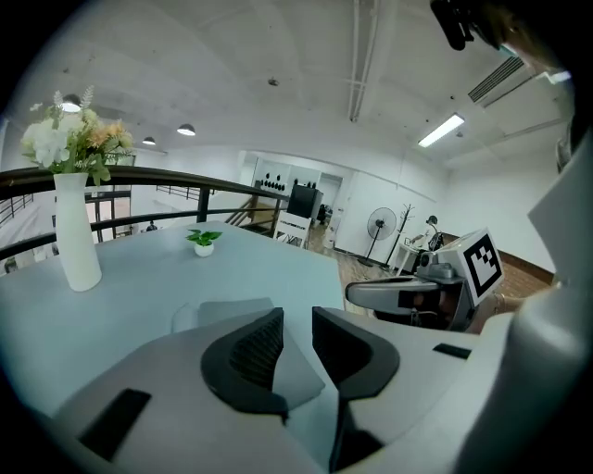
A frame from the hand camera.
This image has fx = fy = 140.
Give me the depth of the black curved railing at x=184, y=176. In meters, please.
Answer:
0.609 meters
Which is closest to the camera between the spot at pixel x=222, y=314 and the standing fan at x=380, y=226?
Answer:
the spot at pixel x=222, y=314
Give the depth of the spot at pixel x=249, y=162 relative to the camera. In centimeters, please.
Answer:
499.7 centimeters
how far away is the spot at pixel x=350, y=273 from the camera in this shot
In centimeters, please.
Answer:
249.8 centimeters
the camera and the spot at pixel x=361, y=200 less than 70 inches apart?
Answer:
no
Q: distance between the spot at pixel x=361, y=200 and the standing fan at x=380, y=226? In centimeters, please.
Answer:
78.6 centimeters
